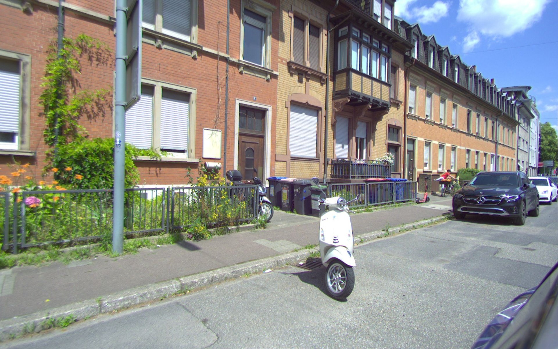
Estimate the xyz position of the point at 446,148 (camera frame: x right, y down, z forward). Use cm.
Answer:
(1264, -163, 2126)

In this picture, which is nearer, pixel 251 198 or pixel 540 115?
pixel 251 198

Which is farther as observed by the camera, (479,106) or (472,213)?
(479,106)

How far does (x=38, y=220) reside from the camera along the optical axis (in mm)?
4971

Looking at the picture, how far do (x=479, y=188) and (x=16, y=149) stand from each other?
12.7m

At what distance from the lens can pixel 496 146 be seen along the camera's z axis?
95.7ft

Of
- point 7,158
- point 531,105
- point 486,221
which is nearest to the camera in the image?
point 7,158

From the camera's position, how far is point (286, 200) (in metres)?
9.53

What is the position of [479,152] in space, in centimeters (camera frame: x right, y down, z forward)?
(1863, -166, 2636)

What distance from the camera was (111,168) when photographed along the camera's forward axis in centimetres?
687

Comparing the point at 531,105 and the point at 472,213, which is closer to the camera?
the point at 472,213

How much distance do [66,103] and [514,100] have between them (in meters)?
44.4

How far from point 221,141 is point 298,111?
13.0ft

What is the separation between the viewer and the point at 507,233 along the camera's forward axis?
24.4 ft

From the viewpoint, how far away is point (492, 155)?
2840cm

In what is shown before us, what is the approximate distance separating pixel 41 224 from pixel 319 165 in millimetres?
9557

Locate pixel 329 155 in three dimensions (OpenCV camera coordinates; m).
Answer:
(2.39, -0.66, 12.81)

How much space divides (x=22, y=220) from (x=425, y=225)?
9.34 metres

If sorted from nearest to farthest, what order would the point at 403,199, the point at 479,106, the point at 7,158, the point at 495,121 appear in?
the point at 7,158 < the point at 403,199 < the point at 479,106 < the point at 495,121

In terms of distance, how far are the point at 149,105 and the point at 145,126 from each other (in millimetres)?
557

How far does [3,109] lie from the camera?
615 centimetres

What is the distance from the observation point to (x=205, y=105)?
8.84m

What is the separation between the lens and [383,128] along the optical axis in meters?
15.6
